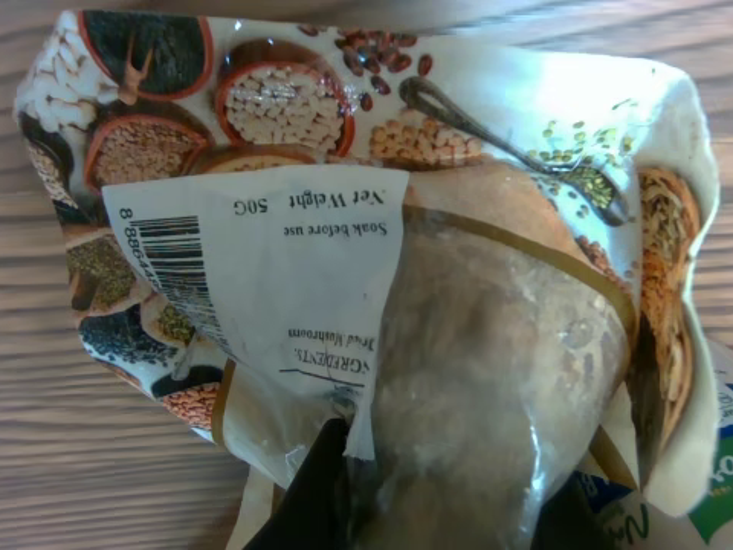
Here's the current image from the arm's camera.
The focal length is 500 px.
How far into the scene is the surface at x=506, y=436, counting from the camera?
6.5 centimetres
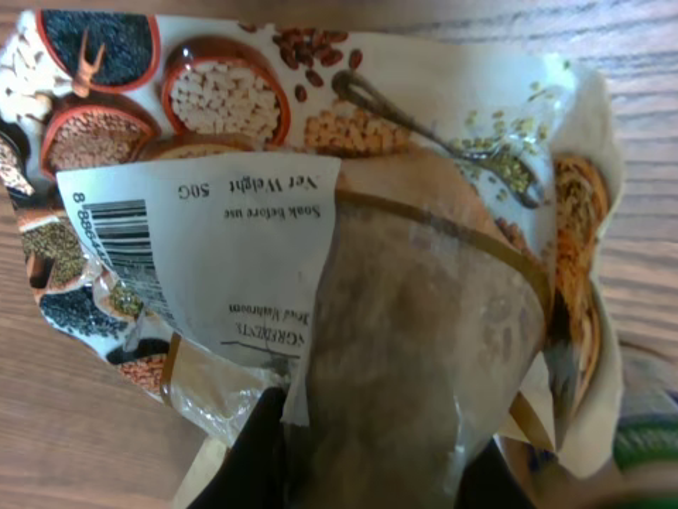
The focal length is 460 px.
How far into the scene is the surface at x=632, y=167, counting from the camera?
13.1 centimetres
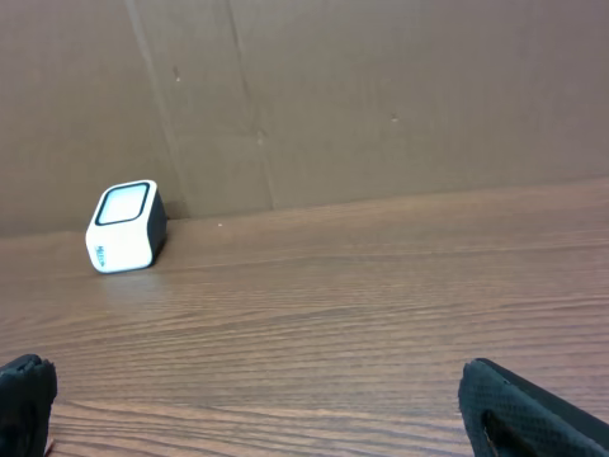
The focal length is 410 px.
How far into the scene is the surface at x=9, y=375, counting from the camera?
7.5 centimetres
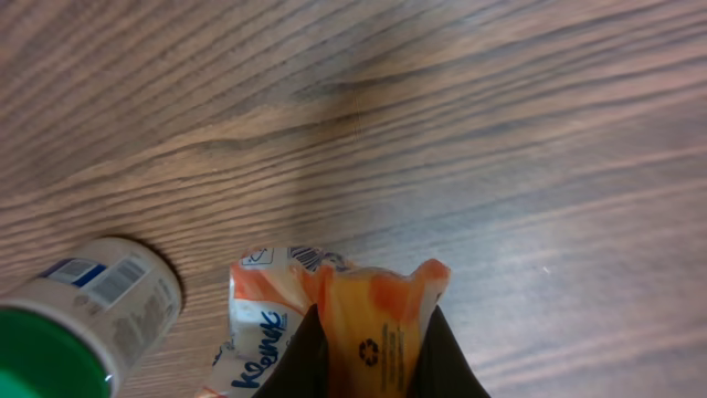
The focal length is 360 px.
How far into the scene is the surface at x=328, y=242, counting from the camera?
18.4 centimetres
